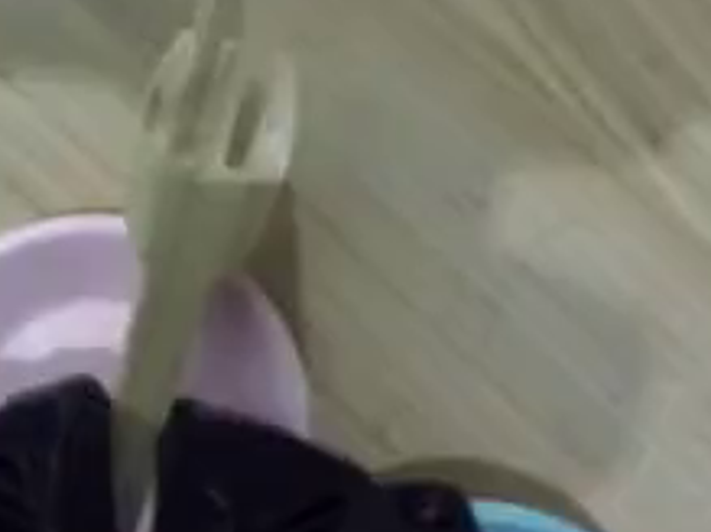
From the camera's point of view, is the spot at (345, 410) more than 300 millimeters away?
no
From the camera, how far is the spot at (446, 47), in millimetres?
223 millimeters
I'm wondering how far the spot at (345, 410) is from the spot at (413, 423). Give it in millimetres.
13 millimeters
Straight-line distance, the spot at (573, 241) to the spot at (446, 47), in millimetres?
43 millimeters
Could you estimate how far the spot at (387, 420) is from the camera, in millimetres?
231 millimeters
How much distance separates the camera from the spot at (413, 423), in millimetres?
232 millimeters
What depth does the camera see the spot at (462, 410) at, in millimetres?
233 millimeters
